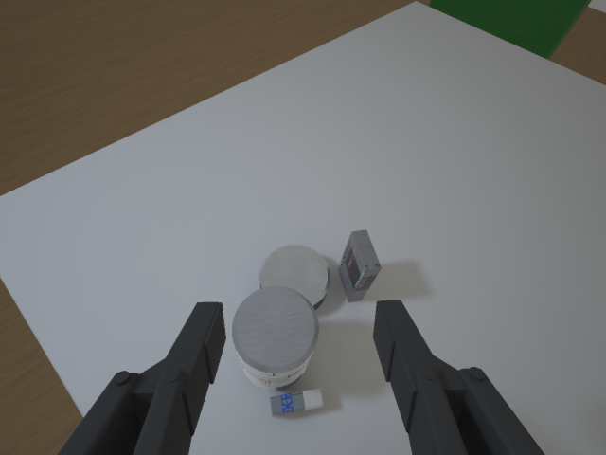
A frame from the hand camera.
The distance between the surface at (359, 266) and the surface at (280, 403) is 155 mm.
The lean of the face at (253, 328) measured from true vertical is 90°.
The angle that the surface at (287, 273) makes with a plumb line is 90°.
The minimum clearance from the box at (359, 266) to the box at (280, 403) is 107 mm.
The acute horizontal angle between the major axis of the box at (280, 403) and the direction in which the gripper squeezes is 10°.
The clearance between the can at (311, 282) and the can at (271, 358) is 7 mm.
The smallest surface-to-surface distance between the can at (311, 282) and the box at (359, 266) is 19 mm.
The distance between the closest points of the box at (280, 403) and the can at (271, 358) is 7 mm.
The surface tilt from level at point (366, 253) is 0°.
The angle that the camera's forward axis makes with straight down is 34°.
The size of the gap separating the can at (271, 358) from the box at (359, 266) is 71 mm.
